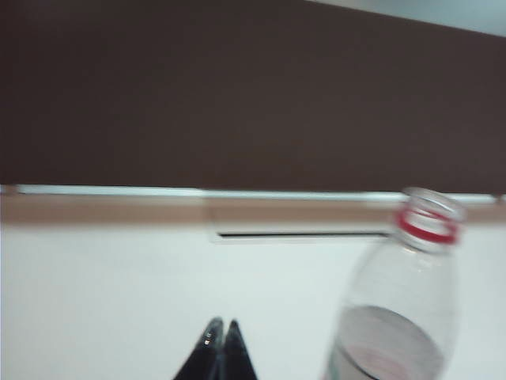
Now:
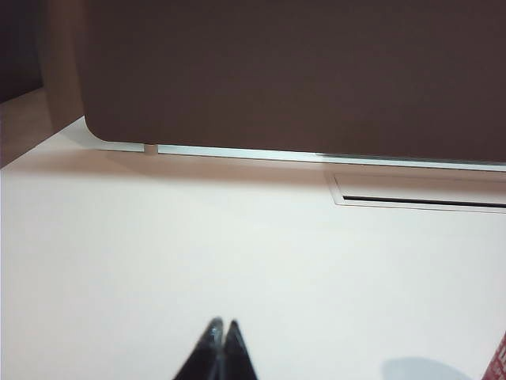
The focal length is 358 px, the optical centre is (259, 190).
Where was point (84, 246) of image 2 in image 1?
out of view
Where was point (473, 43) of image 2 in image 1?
[324, 95]
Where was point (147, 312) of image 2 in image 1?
out of view
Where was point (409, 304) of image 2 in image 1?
[266, 341]
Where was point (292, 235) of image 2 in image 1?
[164, 281]
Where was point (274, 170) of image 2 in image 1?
[154, 209]
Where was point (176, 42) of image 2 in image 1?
[37, 83]
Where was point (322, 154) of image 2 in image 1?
[203, 190]
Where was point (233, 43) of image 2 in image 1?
[101, 86]
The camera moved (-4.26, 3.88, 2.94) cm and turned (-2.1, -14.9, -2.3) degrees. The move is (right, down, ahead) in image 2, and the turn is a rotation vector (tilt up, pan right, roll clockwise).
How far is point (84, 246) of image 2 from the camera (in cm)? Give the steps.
In image 1: out of view, so can't triangulate
Depth by eye: about 39.6 cm
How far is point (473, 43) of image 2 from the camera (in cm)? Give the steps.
In image 1: (324, 95)
Lens distortion: small
Corrected for the turn = (324, 95) rotated by (2.1, 14.9, 2.3) degrees = (433, 76)
Disparity in x = 433 - 473 = -40 px
Pixels from centre = 433 - 259 = 174 px
Depth = (focal length * move right - pixels from centre * move ahead) / disparity = (358 * (-4.26) - 174 * 2.94) / (-40) = (-1525.08 - 511.56) / (-40) = -2036.64 / (-40) = 50.9 cm
